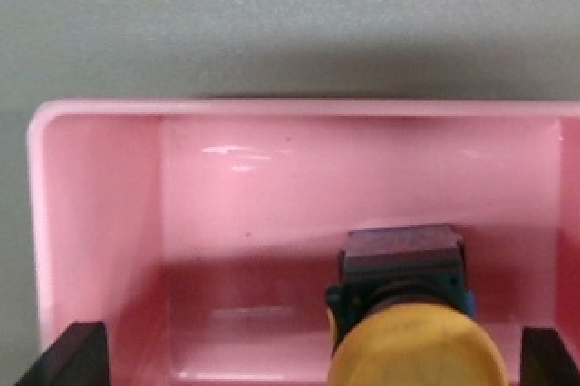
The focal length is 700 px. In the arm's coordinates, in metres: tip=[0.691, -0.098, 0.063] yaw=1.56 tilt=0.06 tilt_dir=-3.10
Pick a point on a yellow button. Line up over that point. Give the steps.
Yellow button: at (417, 385)
Going straight down, the gripper lands at: (323, 324)
Gap right in the picture: about 0.021 m
Gap up in the picture: about -0.001 m
Picture right, in the arm's axes = (cos(yaw), sin(yaw)) = (cos(1.56), sin(1.56)) = (0.011, 1.000)
Picture up, in the arm's axes = (-sin(yaw), cos(yaw)) = (-1.000, 0.011)
Move = gap right * picture right + gap up * picture up = 0.021 * (0.011, 1.000) + (-0.001) * (-1.000, 0.011) = (0.001, 0.021) m
Target = tip + move = (0.691, -0.098) + (0.001, 0.021) = (0.692, -0.077) m
Distance to move = sqrt(0.001^2 + 0.021^2) = 0.021 m
Lined up to begin with (within 0.02 m)? 0.021 >= 0.02, so no
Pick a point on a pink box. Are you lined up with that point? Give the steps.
Pink box: at (191, 218)
Going straight down, the gripper lands at: (323, 324)
Gap right in the picture: about -0.045 m
Gap up in the picture: about 0.016 m
Picture right, in the arm's axes = (cos(yaw), sin(yaw)) = (cos(1.56), sin(1.56)) = (0.011, 1.000)
Picture up, in the arm's axes = (-sin(yaw), cos(yaw)) = (-1.000, 0.011)
Move = gap right * picture right + gap up * picture up = -0.045 * (0.011, 1.000) + 0.016 * (-1.000, 0.011) = (-0.016, -0.045) m
Target = tip + move = (0.691, -0.098) + (-0.016, -0.045) = (0.675, -0.143) m
Distance to move = sqrt((-0.016)^2 + (-0.045)^2) = 0.048 m
Lined up (within 0.02 m)? 0.048 >= 0.02, so no
